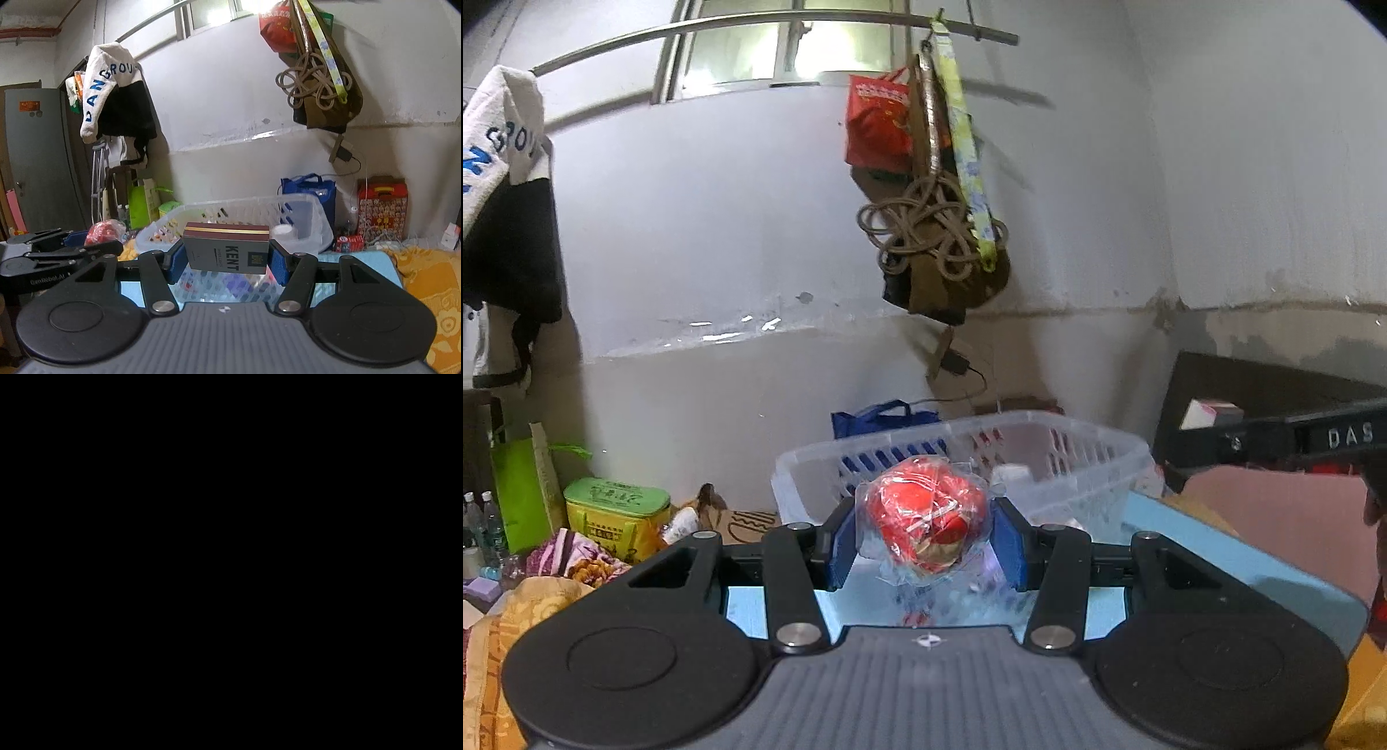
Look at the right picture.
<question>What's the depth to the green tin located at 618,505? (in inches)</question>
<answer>Its depth is about 31 in.</answer>
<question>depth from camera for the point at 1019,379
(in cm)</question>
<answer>It's 115 cm away.</answer>
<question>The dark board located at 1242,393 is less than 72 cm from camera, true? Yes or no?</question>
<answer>no</answer>
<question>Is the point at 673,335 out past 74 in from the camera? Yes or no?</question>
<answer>no</answer>
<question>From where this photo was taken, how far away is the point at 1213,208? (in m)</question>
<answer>1.02 m from the camera.</answer>
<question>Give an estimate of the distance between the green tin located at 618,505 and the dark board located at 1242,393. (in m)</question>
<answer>I'd say 1.64 m.</answer>
